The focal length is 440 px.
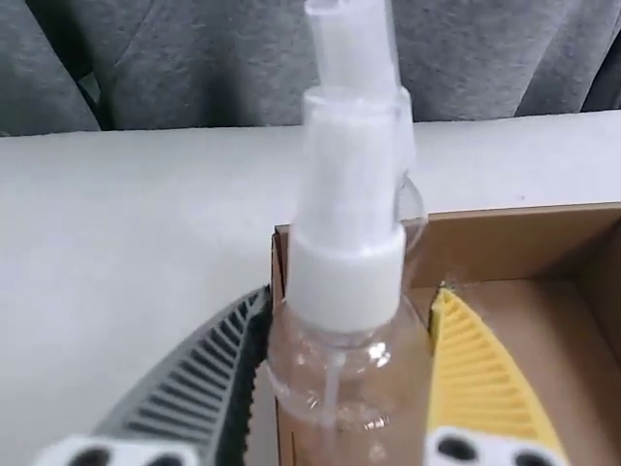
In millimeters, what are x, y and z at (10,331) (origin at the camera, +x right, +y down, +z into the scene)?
(-138, 44, 200)

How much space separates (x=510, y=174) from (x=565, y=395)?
0.460 feet

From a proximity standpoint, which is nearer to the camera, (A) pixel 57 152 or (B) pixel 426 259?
(B) pixel 426 259

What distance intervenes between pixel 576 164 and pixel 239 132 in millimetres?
221

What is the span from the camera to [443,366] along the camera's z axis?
0.316 feet

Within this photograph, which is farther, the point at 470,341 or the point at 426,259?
the point at 426,259

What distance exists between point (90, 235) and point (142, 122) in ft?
0.35

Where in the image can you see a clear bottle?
[340,262]

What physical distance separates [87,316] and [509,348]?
195 mm

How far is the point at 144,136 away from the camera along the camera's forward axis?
0.28 meters

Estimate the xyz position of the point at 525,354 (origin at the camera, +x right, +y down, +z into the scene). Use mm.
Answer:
(96, 54, 197)

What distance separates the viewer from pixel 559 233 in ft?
0.63

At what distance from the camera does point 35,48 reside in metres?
0.26

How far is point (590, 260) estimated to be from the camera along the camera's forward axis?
0.21m

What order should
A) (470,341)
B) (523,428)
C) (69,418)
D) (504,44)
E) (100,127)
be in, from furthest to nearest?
(100,127) → (504,44) → (69,418) → (470,341) → (523,428)

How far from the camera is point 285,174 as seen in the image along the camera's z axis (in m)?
0.27

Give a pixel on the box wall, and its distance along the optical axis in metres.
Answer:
(524,243), 0.195 metres

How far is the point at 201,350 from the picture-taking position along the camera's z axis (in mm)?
99

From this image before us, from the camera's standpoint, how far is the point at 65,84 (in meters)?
0.29
